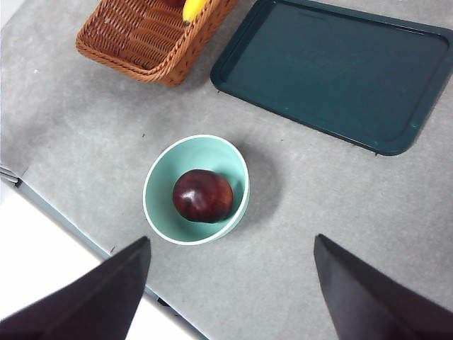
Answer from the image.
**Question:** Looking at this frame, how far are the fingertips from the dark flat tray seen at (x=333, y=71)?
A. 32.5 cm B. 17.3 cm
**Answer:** A.

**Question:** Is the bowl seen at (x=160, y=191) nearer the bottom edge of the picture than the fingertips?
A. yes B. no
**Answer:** B.

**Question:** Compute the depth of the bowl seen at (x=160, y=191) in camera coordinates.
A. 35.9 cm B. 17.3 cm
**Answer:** A.

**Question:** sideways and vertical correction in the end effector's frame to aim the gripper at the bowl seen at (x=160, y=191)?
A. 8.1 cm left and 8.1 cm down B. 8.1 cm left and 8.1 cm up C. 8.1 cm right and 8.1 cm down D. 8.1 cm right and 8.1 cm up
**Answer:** A.

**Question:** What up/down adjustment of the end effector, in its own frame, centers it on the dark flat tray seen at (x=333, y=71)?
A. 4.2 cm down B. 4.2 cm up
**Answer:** B.

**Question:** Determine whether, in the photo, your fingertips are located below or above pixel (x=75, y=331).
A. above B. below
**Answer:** A.

